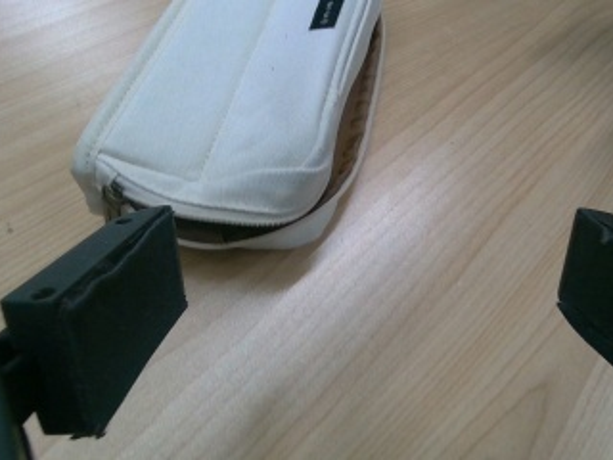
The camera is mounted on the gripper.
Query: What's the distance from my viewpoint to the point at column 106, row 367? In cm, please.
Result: 7.1
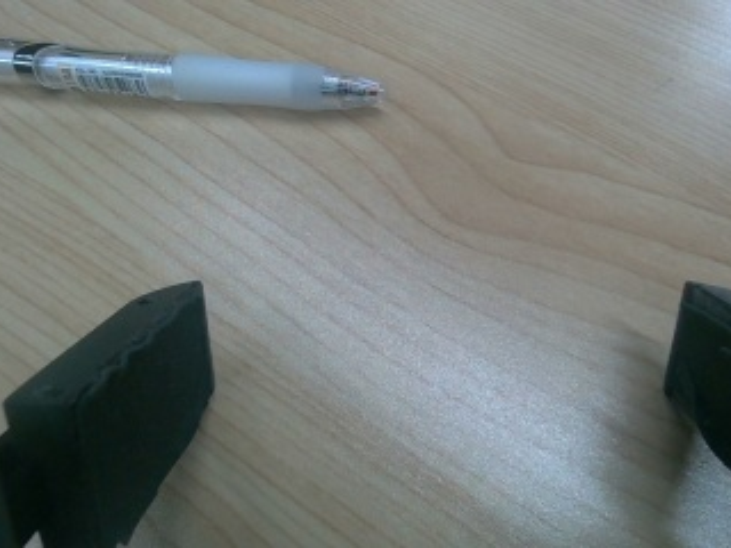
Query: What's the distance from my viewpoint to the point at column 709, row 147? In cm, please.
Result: 12.1
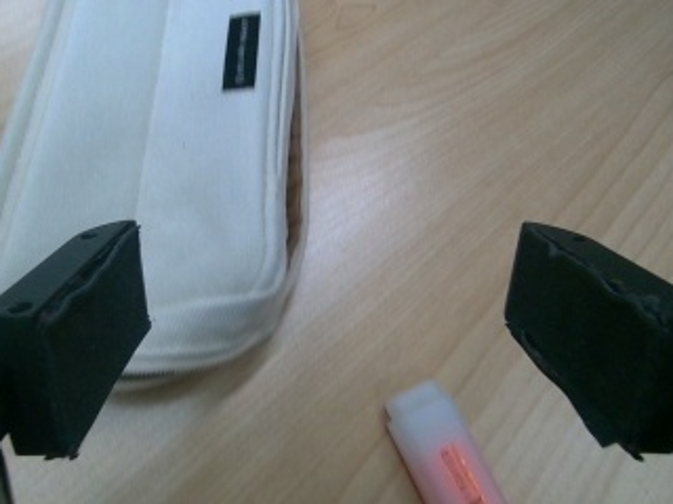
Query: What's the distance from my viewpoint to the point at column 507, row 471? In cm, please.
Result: 17.3
